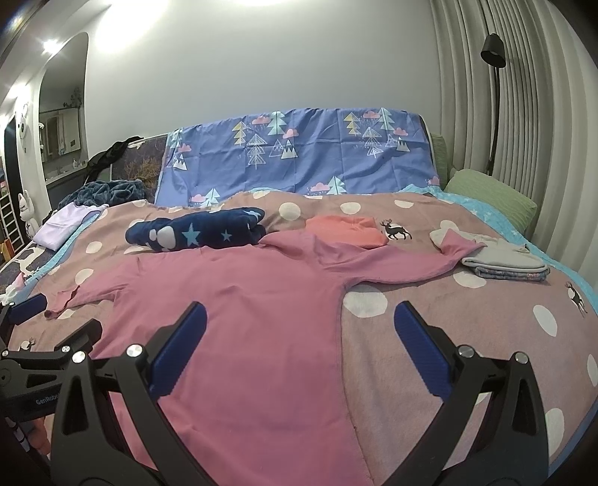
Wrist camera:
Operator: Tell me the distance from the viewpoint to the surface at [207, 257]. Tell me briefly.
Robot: About 17.5 inches.
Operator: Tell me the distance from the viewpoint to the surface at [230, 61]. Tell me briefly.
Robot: About 40.3 inches.
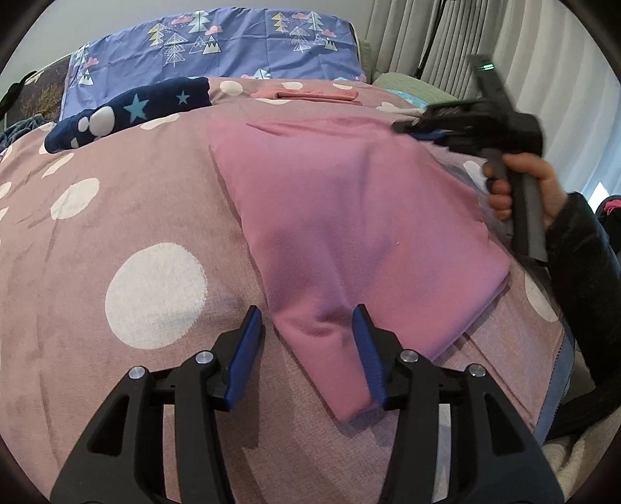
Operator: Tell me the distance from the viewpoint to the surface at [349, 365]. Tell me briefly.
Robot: About 3.9 inches.
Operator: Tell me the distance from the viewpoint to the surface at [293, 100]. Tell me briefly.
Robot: About 13.9 inches.
